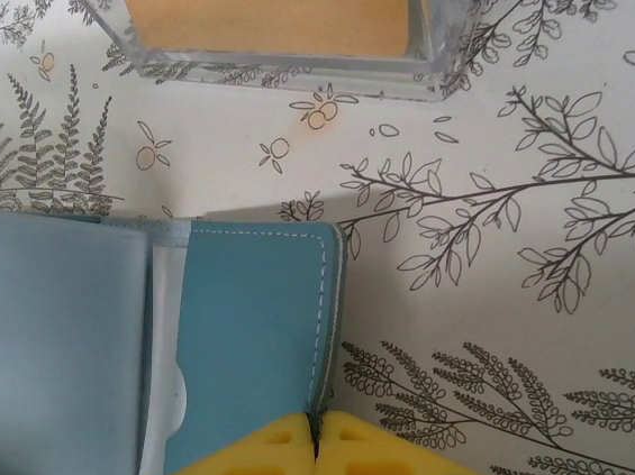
> How far is the card holder at (250, 337) from me, looking through this camera?
1) 10.9 centimetres
2) 21.6 centimetres
1
> In end-effector terms, how much left/right and up/down until the tool tip points at the card holder at (250, 337)? Give it in centimeters.
left 1.6 centimetres / up 1.1 centimetres
